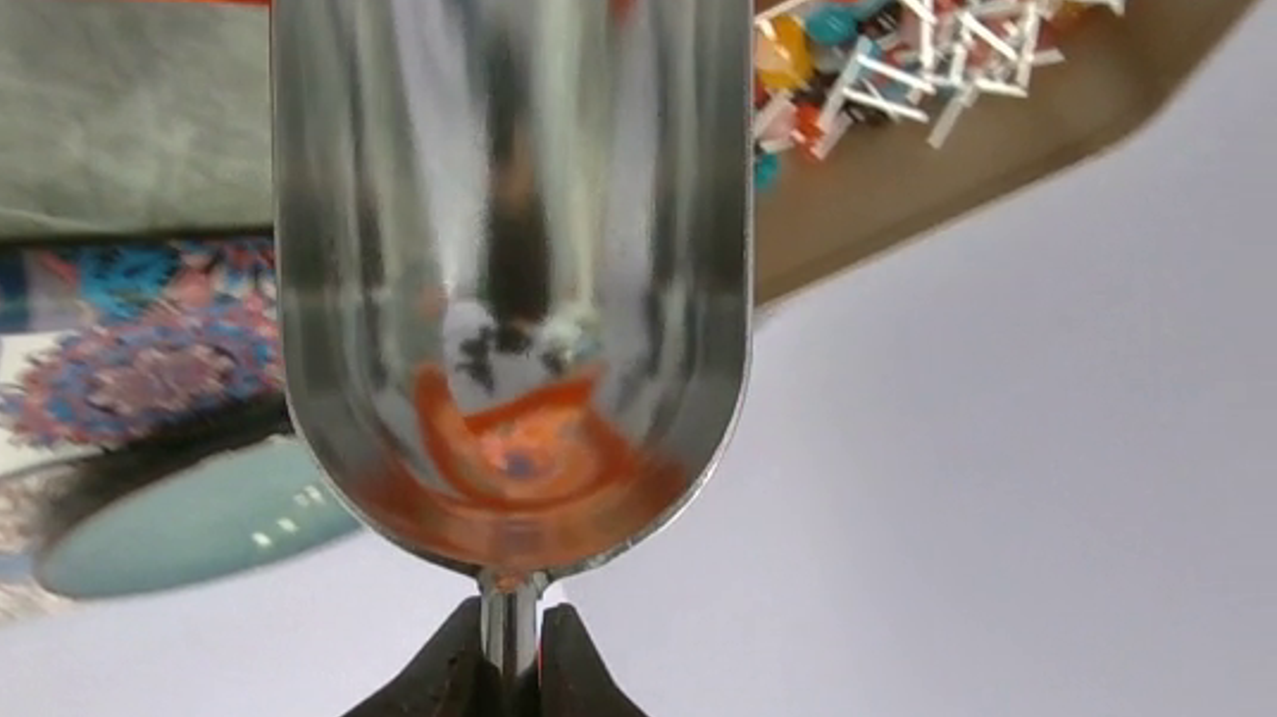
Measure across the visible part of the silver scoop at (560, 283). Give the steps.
Real size ≈ 5.7 cm
Edge pixels: (279, 283), (749, 283)
Size in pixels = 749 − 279 = 470 px
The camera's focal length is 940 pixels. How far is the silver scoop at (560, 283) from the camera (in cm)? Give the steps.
Distance from the camera = focal length × real size ÷ size in pixels = 940 × 5.7 ÷ 470 = 11.4 cm
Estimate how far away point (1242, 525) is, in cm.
40.9
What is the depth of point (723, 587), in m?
0.674
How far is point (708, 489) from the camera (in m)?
0.673
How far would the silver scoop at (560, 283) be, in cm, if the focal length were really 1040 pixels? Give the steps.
Distance from the camera = focal length × real size ÷ size in pixels = 1040 × 5.7 ÷ 470 = 12.6 cm
